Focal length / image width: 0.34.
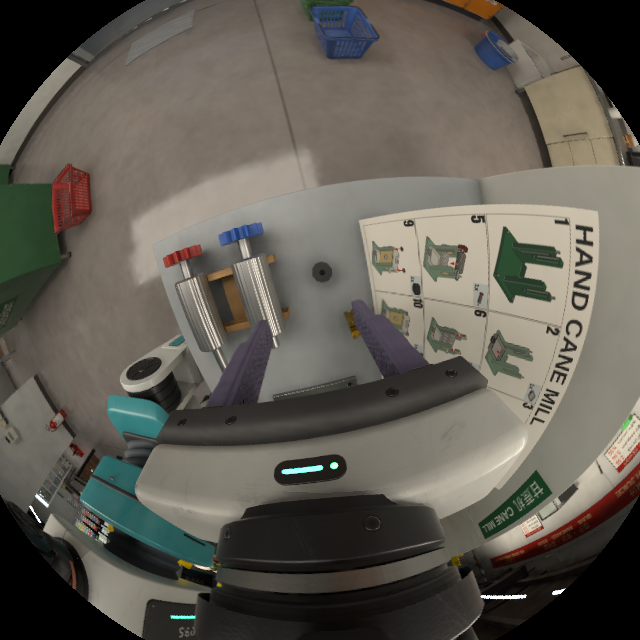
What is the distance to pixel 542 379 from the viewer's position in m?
0.142

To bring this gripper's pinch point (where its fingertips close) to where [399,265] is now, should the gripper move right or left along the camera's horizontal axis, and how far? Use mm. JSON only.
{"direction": "right", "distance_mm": 113}

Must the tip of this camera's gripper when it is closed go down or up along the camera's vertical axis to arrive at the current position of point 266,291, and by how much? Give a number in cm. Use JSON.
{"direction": "up", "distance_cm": 3.8}

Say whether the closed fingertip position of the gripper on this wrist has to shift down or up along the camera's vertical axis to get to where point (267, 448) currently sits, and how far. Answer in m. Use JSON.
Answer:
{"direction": "down", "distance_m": 0.036}

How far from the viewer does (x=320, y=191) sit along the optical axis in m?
0.282

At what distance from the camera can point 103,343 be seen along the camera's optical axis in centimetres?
114.9

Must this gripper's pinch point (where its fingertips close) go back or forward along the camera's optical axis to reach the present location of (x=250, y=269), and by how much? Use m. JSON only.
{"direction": "forward", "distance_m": 0.051}

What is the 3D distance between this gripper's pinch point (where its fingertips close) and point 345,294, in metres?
0.148

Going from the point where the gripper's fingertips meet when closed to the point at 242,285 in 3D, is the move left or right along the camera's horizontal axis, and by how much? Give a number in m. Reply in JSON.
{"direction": "left", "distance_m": 0.091}

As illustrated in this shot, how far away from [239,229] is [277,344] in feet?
0.558

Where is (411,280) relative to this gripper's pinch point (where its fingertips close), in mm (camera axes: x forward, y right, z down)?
(56, 126, -53)

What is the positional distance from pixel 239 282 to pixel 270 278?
42 millimetres

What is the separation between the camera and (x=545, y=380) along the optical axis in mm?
139

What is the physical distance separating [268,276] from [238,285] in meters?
0.042

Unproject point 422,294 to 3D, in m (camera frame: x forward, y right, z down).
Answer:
(0.258, 0.130, -0.032)

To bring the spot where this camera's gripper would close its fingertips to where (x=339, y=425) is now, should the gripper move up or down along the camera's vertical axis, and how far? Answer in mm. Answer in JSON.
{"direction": "down", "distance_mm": 30}

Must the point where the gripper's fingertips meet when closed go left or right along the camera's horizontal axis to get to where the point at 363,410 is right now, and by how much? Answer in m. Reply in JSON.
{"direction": "right", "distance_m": 0.022}

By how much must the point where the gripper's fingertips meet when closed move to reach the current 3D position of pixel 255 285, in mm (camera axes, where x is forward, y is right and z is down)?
(59, -73, -45)

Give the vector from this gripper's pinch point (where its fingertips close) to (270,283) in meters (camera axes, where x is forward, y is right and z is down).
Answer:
(0.074, -0.057, -0.050)

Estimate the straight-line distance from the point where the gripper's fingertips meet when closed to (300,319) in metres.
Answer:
0.146
